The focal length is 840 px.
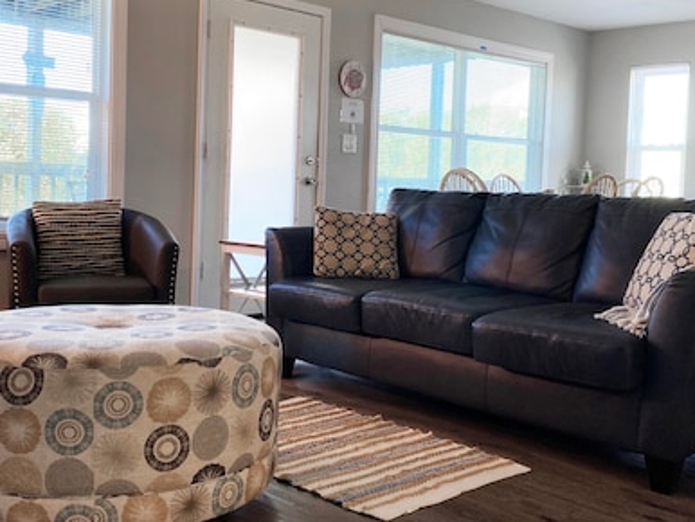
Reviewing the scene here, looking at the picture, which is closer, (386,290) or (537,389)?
(537,389)

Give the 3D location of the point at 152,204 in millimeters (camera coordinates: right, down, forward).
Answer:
(-1206, -353, 5208)

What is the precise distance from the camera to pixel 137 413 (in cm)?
203

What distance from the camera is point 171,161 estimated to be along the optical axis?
5.27 m

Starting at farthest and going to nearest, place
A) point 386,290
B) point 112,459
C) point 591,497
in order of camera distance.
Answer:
point 386,290
point 591,497
point 112,459

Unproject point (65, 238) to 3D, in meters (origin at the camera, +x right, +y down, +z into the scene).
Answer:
(-1.41, -0.11, 4.24)

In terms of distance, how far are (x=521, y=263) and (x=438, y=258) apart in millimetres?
485

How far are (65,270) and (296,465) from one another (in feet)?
6.59

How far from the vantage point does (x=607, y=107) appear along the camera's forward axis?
831 cm

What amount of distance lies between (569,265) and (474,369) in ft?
2.51

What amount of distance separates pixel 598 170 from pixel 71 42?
5.47 meters

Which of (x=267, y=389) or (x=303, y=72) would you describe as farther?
(x=303, y=72)

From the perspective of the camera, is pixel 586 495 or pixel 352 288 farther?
pixel 352 288

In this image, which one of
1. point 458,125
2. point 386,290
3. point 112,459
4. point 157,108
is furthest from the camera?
point 458,125

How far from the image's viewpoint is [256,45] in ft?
18.5

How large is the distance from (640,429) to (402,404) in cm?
117

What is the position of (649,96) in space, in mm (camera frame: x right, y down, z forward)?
(2928, -1600, 8059)

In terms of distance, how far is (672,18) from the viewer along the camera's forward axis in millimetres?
7585

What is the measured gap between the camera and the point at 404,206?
4406mm

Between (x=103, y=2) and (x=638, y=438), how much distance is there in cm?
381

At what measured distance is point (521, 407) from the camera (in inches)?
119

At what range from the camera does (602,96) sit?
834 centimetres

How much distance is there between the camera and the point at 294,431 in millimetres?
3125
